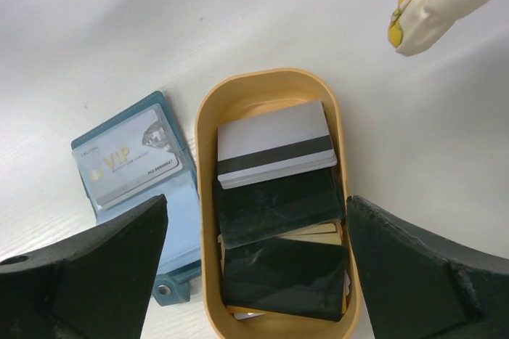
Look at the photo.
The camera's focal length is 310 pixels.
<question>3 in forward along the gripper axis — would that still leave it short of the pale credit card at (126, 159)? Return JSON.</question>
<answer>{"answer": true}</answer>
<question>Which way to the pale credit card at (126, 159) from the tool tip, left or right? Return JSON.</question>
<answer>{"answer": "left"}</answer>
